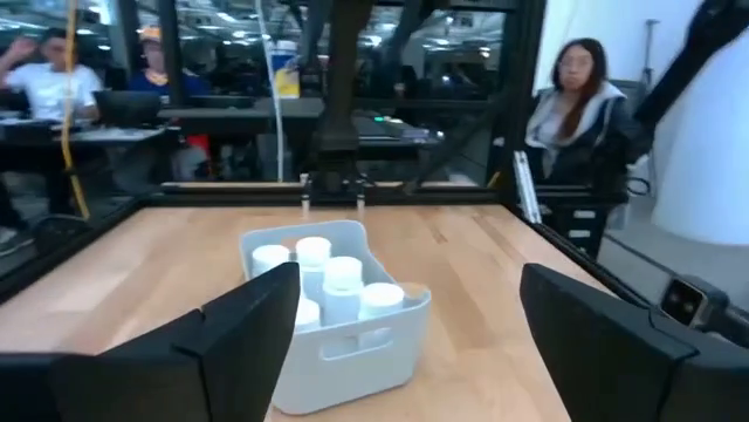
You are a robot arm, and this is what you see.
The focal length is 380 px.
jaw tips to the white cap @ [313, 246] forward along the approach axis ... 27.2 cm
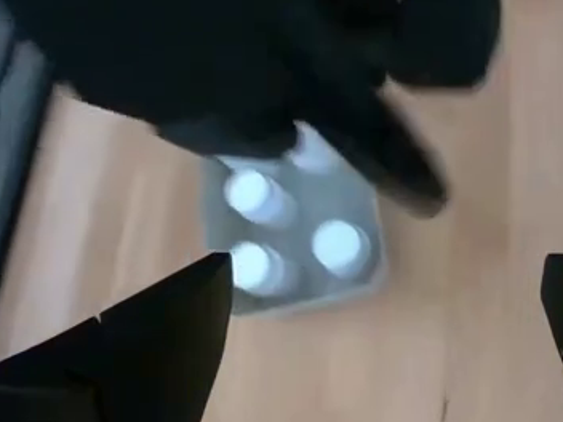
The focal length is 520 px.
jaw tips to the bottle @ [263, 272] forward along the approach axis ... 25.0 cm
